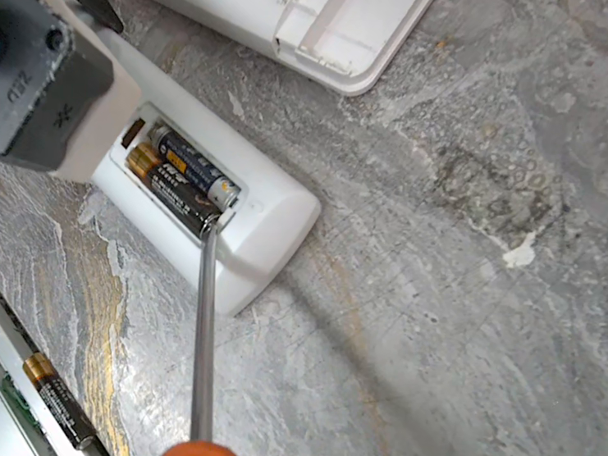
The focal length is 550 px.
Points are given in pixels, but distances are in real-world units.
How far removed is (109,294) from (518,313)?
0.14m

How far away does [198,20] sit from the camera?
0.23 meters

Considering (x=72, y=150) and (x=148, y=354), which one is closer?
(x=72, y=150)

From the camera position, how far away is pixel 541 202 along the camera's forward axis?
0.623 ft

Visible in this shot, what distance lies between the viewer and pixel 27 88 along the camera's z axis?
10.6 centimetres

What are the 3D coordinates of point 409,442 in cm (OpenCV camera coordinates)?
(3.1, 6.2, 17.4)

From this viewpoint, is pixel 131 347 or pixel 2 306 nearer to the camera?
pixel 131 347

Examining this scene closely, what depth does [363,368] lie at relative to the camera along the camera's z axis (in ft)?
0.60

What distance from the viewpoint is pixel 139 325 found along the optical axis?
0.20 meters

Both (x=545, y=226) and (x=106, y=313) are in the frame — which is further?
(x=106, y=313)

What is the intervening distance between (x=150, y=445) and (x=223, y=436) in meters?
0.03

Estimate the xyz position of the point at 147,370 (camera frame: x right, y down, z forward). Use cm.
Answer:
(-6.0, 5.0, 19.8)

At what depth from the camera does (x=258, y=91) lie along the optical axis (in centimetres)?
22.4

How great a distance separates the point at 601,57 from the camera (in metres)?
0.20

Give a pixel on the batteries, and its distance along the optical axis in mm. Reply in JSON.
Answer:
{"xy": [194, 171], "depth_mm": 195}

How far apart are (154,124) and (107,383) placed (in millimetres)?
95

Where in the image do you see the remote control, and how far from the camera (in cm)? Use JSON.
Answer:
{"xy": [267, 234], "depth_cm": 18.6}

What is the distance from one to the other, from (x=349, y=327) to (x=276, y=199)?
46 mm

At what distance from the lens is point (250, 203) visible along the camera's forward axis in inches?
7.36
